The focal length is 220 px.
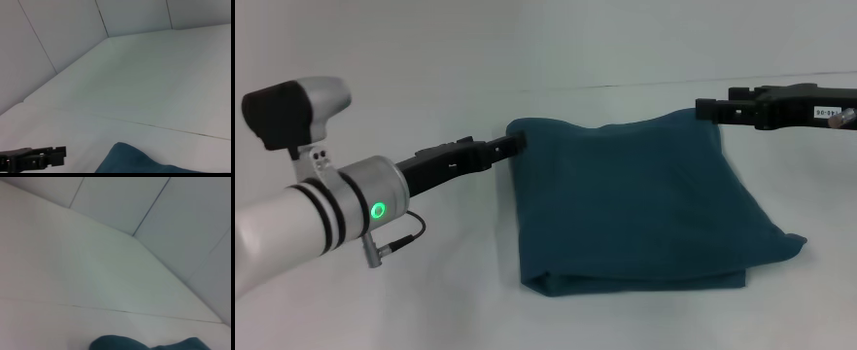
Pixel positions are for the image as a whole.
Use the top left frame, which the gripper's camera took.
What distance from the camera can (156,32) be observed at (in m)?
1.015

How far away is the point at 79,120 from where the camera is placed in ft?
1.963

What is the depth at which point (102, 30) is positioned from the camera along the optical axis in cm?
119.7

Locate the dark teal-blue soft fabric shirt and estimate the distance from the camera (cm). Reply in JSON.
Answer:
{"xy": [144, 160], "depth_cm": 40.2}

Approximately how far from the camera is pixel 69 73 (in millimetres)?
951

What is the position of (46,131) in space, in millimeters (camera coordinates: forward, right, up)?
(611, -196, -123)

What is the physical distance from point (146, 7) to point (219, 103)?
646mm

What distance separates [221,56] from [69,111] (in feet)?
1.546

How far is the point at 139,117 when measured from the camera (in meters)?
0.517

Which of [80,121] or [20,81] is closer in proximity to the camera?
[80,121]

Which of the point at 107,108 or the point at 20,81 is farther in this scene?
the point at 20,81

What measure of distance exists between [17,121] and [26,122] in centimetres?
4.5

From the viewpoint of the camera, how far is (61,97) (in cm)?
77.3

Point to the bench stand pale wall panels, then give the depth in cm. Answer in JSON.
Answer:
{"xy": [54, 32], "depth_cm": 98.0}

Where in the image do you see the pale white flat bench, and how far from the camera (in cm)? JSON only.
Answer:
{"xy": [151, 87], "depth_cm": 61.8}

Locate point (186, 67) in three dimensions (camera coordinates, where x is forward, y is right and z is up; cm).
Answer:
(64.4, 20.2, 5.8)

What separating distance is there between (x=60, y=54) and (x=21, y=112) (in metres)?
0.346

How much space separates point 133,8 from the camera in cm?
102.1

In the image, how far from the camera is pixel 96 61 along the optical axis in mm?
963

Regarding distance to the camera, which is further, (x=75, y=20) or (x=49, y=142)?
(x=75, y=20)
